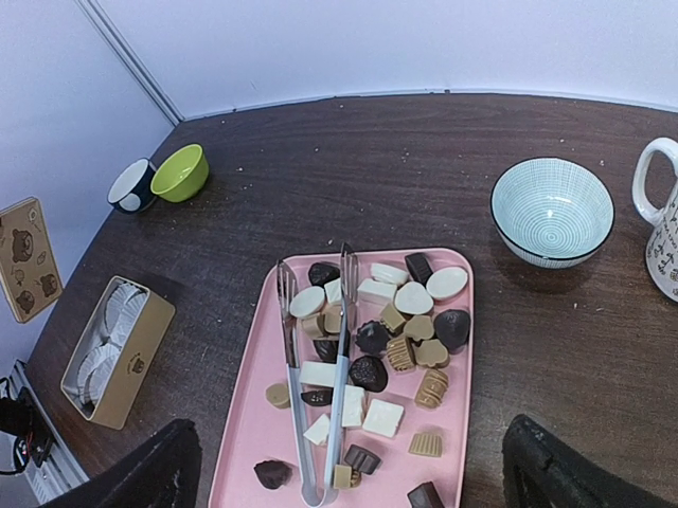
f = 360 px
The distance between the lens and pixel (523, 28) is 15 inches.
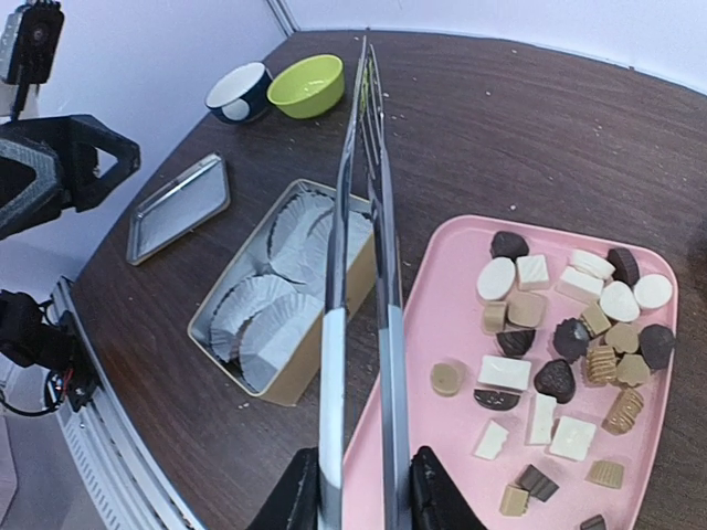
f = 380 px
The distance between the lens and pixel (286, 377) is 11 inches.
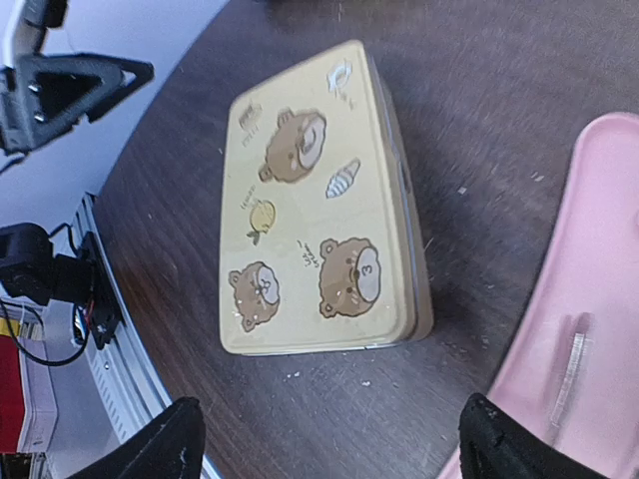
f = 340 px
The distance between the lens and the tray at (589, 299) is 5 inches.
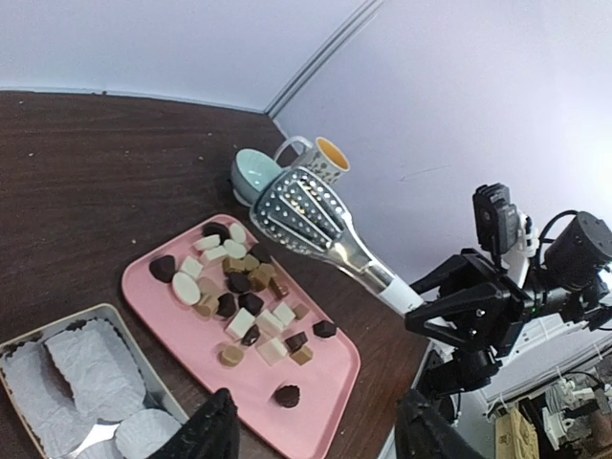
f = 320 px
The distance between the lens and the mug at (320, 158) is 22 inches.
